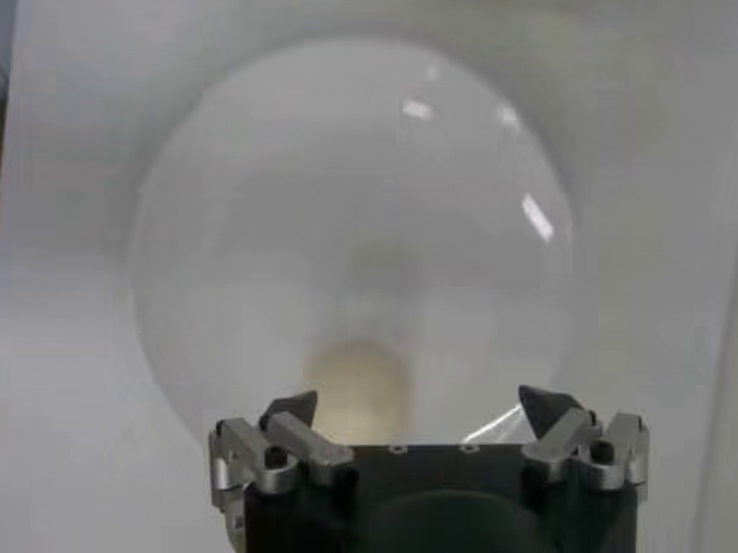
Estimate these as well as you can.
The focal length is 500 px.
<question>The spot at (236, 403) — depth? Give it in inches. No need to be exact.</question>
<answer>About 13 in</answer>
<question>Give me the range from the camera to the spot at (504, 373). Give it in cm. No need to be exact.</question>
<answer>About 38 cm</answer>
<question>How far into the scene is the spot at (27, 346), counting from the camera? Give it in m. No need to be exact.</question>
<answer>About 0.31 m</answer>
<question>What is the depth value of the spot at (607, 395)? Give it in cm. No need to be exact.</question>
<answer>About 42 cm</answer>
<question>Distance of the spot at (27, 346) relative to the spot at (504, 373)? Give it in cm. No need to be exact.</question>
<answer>About 32 cm</answer>
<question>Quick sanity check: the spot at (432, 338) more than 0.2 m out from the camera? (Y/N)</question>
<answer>Y</answer>
